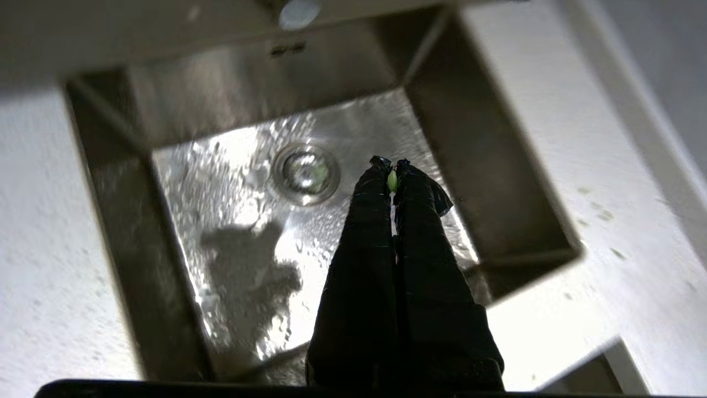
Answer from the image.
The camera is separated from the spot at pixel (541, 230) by 48.5 centimetres.
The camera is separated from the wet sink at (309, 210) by 61.0 centimetres.
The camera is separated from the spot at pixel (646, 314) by 45.9 centimetres.
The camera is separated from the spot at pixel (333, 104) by 63.7 centimetres.
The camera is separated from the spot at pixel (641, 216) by 50.0 centimetres.
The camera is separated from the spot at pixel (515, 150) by 48.5 centimetres.
